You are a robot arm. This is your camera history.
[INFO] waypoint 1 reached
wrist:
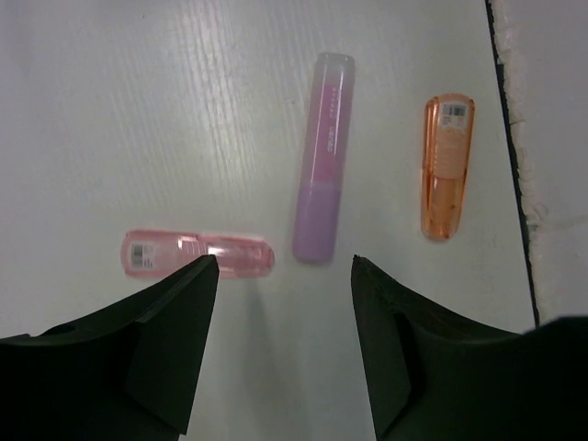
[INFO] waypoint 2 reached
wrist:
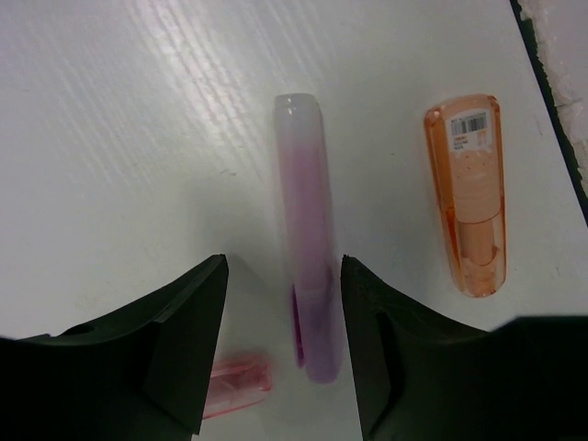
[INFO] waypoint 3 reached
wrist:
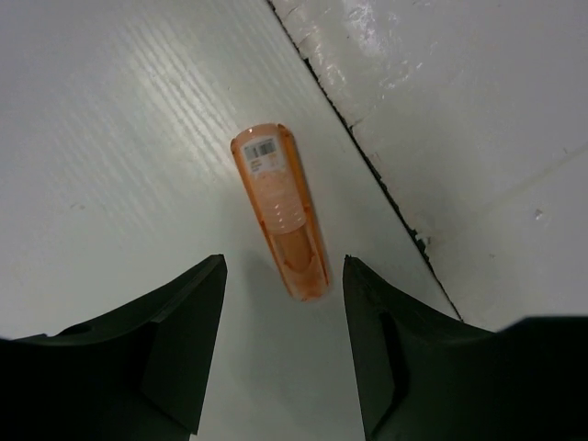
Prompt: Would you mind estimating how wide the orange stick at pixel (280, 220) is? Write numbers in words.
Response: Three centimetres

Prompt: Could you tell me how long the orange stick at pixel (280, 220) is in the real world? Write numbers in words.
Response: Nine centimetres

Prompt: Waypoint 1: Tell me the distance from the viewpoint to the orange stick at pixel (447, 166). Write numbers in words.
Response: Twenty-one centimetres

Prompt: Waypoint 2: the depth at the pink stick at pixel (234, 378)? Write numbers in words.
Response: Sixteen centimetres

